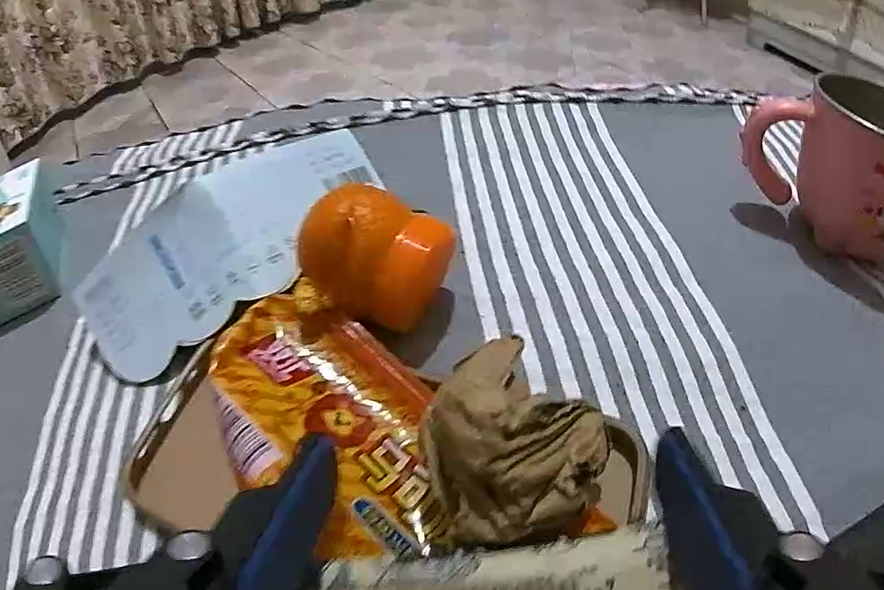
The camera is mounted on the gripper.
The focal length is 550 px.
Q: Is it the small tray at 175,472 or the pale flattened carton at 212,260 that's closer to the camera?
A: The small tray
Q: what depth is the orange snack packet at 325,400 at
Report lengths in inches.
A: Approx. 6 in
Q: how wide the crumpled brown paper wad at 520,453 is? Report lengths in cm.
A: Approx. 4 cm
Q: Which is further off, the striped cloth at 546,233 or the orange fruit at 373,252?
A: The striped cloth
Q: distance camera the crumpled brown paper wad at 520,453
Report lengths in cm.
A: Approx. 11 cm
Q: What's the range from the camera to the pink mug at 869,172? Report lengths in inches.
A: Approx. 7 in
